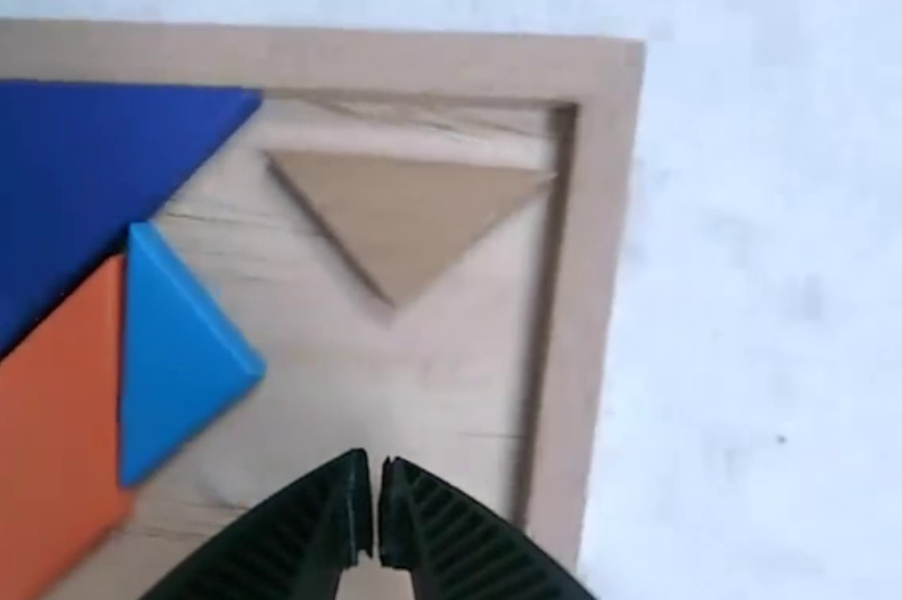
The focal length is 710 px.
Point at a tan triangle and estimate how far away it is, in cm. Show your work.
Pixel: (402, 213)
Edge pixels: (398, 308), (410, 160)
Size in pixels = √((410 - 398)² + (308 - 160)²) = 148 px
True size ≈ 2.6 cm
Depth = focal length × true size / size in pixels = 710 × 2.6 / 148 = 12.5 cm
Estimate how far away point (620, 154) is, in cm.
12.5
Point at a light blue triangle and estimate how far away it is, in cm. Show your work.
Pixel: (180, 348)
Edge pixels: (122, 353), (261, 359)
Size in pixels = √((261 - 122)² + (359 - 353)²) = 139 px
True size ≈ 2.5 cm
Depth = focal length × true size / size in pixels = 710 × 2.5 / 139 = 12.8 cm
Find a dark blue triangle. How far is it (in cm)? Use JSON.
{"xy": [94, 167], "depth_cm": 12.6}
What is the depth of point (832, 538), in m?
0.136
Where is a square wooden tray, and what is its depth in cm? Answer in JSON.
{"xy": [285, 62], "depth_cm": 12.5}
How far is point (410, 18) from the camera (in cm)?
12.3
